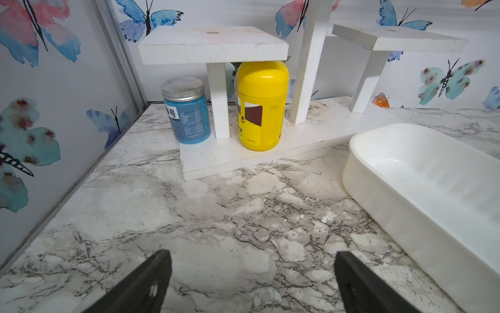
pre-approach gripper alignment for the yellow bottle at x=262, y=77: right: 13 mm, up: 75 mm
